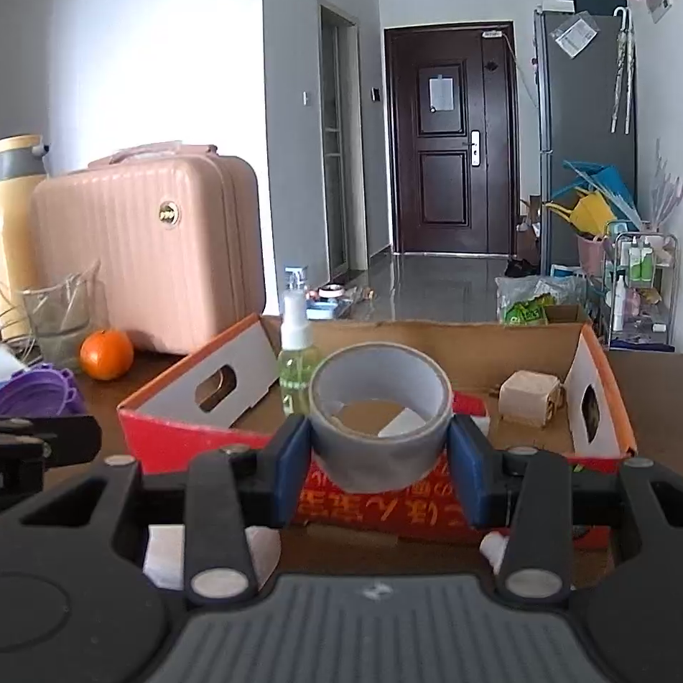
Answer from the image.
The width across the tape roll at pixel [396, 373] works out to 3.5 cm.
Depth-wise, of the tape roll at pixel [396, 373] and the white cap at pixel [296, 328], the nearer is the tape roll.
